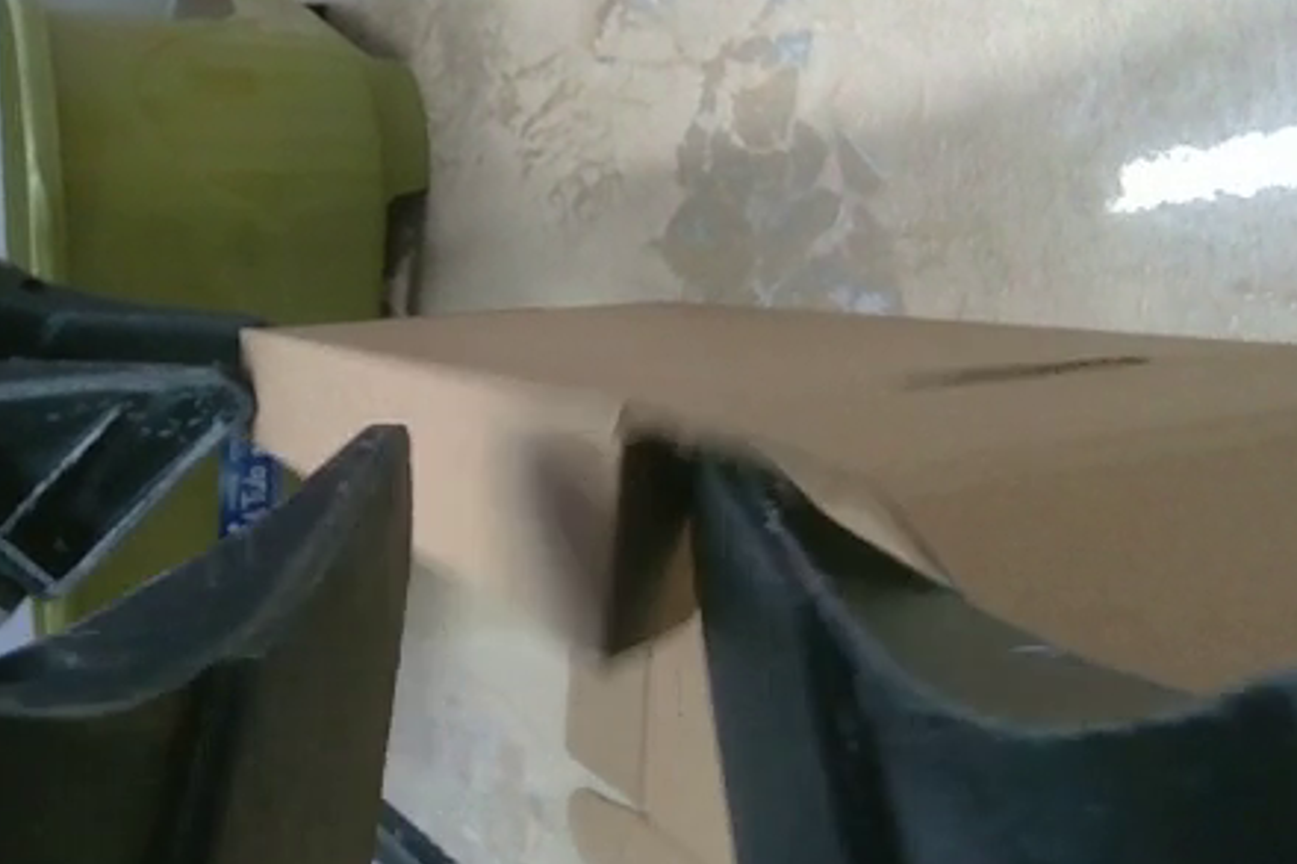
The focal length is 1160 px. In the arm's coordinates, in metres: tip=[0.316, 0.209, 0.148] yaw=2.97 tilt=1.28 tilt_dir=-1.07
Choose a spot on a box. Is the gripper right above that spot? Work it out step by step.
Box: at (1009, 440)
Going straight down, the gripper lands at: (549, 449)
Gap right in the picture ≈ 0.045 m
Gap up in the picture ≈ 0.005 m
Picture right, in the arm's axes = (cos(yaw), sin(yaw)) = (cos(2.97), sin(2.97)) = (-0.985, 0.171)
Picture up, in the arm's axes = (-sin(yaw), cos(yaw)) = (-0.171, -0.985)
Move = gap right · picture right + gap up · picture up = 0.045 · (-0.985, 0.171) + 0.005 · (-0.171, -0.985) = (-0.045, 0.003) m
Goal = tip + move = (0.316, 0.209) + (-0.045, 0.003) = (0.271, 0.212) m
Length of the move = √((-0.045)² + 0.003²) = 0.045 m
Lined up (within 0.02 m)? 0.045 ≥ 0.02, so no
